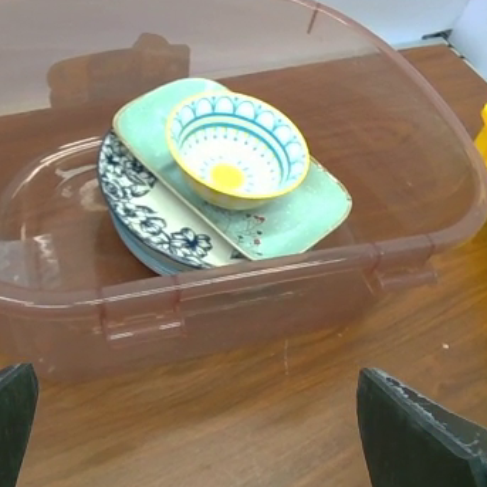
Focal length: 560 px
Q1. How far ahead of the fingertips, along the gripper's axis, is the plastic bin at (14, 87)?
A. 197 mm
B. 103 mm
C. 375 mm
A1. C. 375 mm

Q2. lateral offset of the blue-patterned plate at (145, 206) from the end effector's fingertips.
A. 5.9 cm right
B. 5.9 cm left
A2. B. 5.9 cm left

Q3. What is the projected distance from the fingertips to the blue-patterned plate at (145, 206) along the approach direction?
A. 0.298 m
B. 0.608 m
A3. A. 0.298 m

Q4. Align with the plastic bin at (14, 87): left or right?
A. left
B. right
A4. A. left

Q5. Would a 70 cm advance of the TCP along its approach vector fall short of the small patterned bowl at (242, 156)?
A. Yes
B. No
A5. B. No

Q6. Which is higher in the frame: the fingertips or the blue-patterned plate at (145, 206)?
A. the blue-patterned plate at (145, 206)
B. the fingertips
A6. A. the blue-patterned plate at (145, 206)

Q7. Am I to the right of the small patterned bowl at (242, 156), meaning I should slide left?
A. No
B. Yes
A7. A. No

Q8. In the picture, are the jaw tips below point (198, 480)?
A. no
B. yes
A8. A. no

